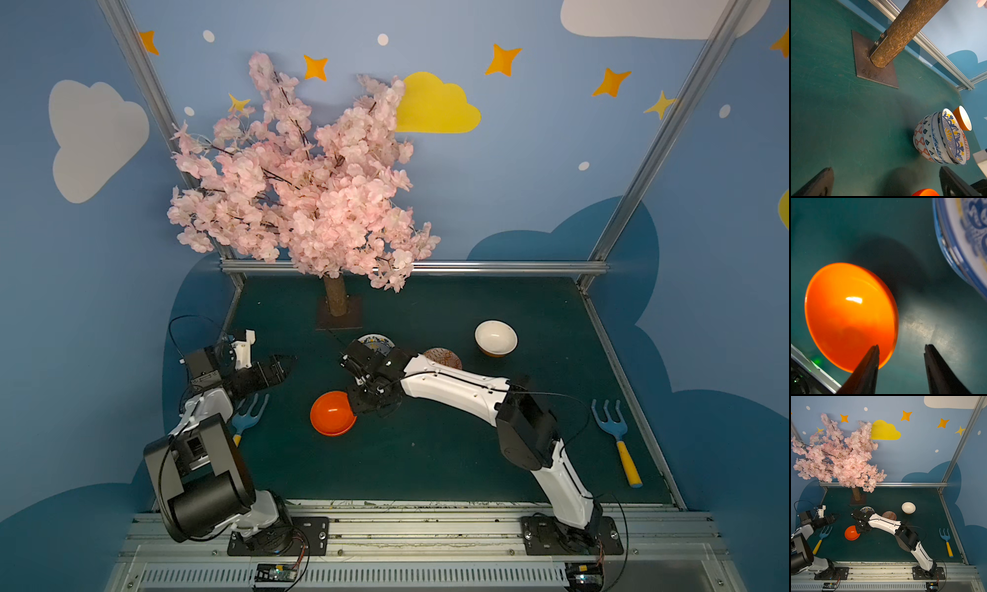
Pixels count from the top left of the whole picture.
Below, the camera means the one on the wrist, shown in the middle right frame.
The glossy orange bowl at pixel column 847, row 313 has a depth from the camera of 15 centimetres.
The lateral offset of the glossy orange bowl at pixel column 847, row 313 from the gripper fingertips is 8 centimetres to the left.
